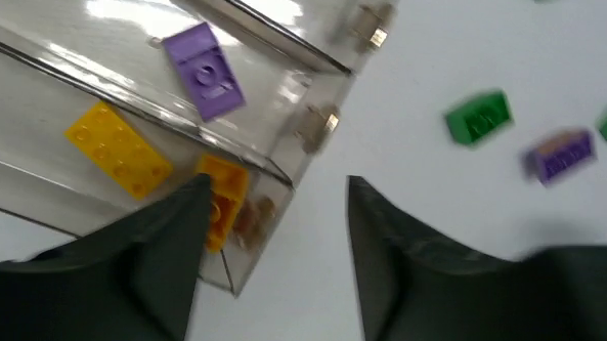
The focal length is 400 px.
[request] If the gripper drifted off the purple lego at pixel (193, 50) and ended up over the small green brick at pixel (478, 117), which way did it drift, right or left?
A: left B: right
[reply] B
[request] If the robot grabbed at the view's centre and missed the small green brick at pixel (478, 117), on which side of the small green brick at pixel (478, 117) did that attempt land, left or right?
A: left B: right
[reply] A
